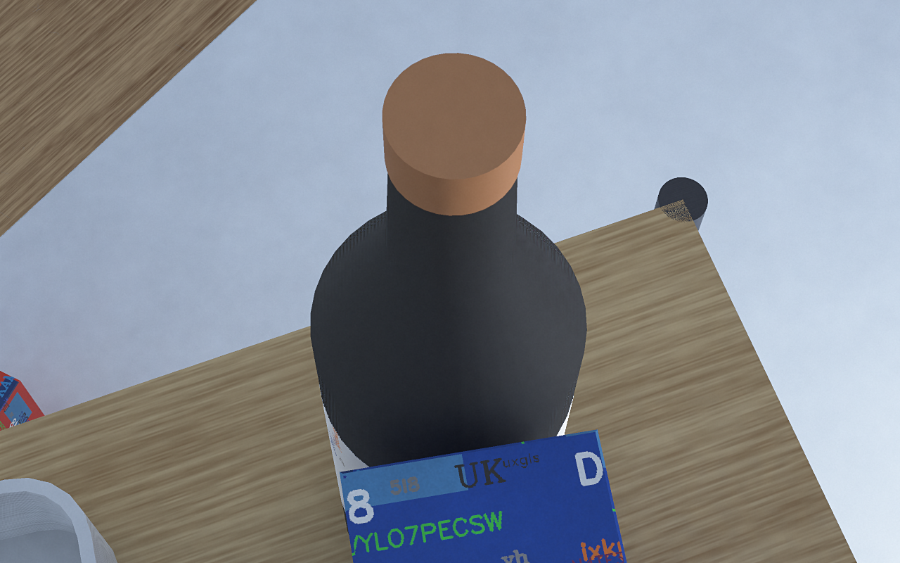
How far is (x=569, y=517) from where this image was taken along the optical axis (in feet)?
1.287

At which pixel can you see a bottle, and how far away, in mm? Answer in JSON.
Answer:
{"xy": [446, 286], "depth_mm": 374}

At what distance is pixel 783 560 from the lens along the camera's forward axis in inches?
23.59

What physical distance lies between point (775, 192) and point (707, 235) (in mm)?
62

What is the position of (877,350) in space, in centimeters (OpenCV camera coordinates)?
(29.8, 4.8, 110.9)

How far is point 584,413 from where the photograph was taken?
62.1 cm

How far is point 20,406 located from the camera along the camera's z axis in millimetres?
977

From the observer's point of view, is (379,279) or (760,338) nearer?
(379,279)

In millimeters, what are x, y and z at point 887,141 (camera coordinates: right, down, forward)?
(324, -103, 1174)

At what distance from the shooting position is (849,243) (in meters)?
1.141

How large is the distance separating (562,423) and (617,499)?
0.511 feet

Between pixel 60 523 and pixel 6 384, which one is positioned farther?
pixel 6 384

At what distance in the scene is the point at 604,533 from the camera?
0.391m

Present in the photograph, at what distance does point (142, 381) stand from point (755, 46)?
20.46 inches

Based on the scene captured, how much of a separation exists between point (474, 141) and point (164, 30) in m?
1.735

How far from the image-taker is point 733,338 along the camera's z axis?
0.635 metres

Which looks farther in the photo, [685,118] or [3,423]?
[685,118]

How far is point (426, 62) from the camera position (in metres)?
0.335
